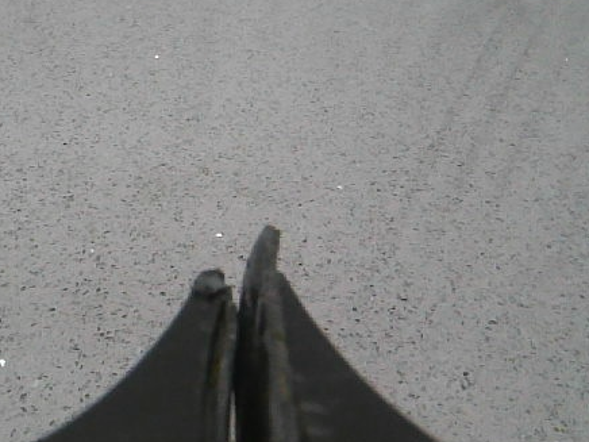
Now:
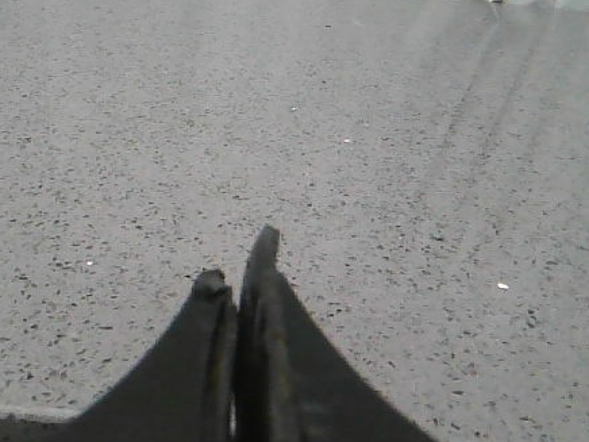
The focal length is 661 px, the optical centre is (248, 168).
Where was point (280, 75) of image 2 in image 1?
[288, 100]
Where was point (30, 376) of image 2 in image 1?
hidden
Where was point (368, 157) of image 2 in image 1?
[357, 202]
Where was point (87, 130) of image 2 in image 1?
[120, 180]
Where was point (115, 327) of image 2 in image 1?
hidden
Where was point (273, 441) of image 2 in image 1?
on the gripper
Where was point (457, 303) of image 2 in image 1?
[411, 361]
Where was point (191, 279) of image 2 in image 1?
hidden
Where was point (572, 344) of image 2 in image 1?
[494, 400]
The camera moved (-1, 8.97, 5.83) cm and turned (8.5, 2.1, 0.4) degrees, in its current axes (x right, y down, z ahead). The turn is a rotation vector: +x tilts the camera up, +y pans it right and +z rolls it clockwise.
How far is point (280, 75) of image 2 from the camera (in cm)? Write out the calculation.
Match in image 1: (288, 100)
Lens distortion: small
With the camera's turn undone = (288, 100) rotated by (-8.5, -2.1, -0.4) degrees = (263, 198)
Shift in y = 198 − 75 = 123 px
Pixels from centre = 198 − 168 = 30 px
Depth = (focal length × move down − pixels from centre × move ahead) / shift = (661 × 8.97 − 30 × 5.83) / 123 = (5929.17 − 174.9) / 123 = 5754.27 / 123 = 46.8 cm
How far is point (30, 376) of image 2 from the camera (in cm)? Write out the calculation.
Match in image 1: hidden, so can't triangulate
Depth ≈ 19.7 cm
